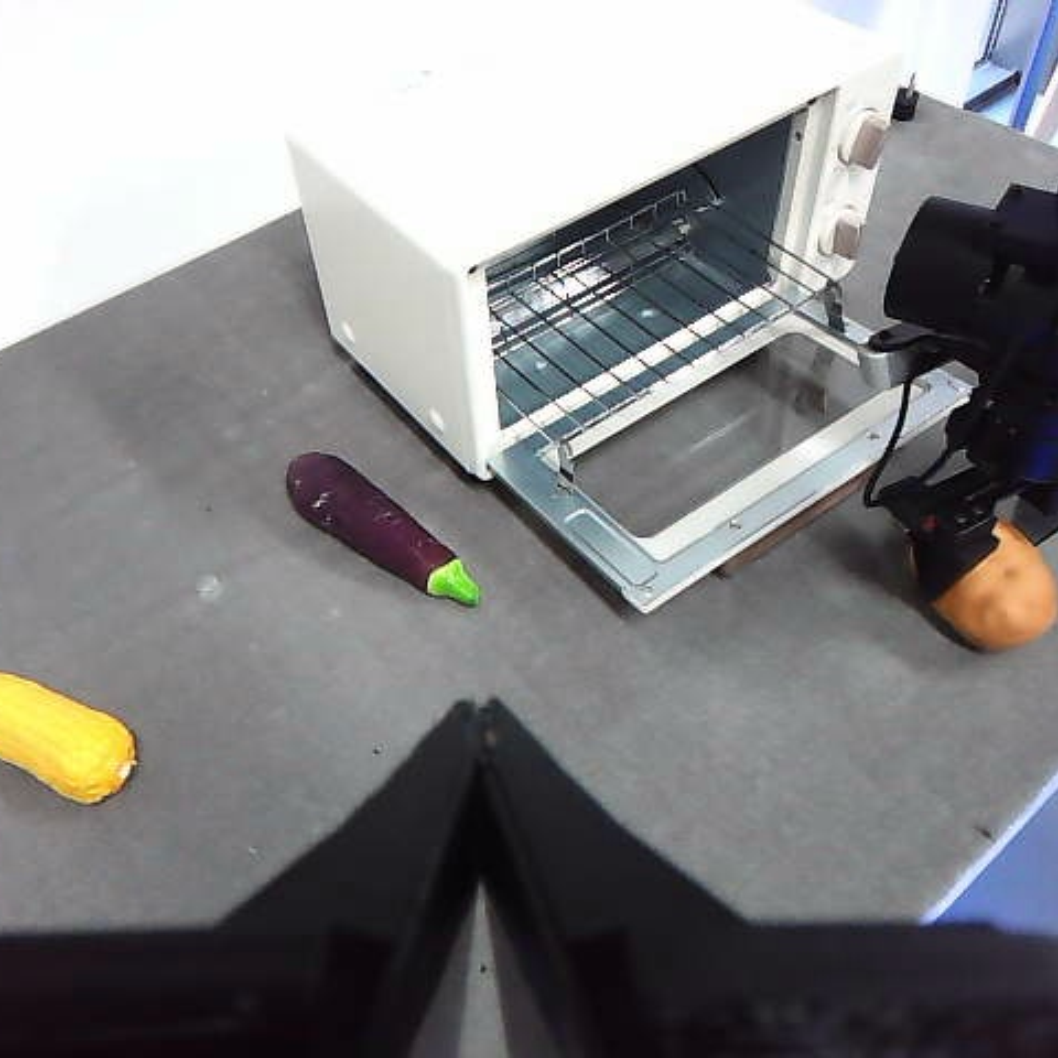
Input: From which side should air be blown at the orange-brown potato to move it toward the photo's middle, right or left?
Output: right
Input: If the arm must grab whichever item is horizontally nearer the left edge of the image, which does it take, the purple eggplant or the orange-brown potato?
Output: the purple eggplant
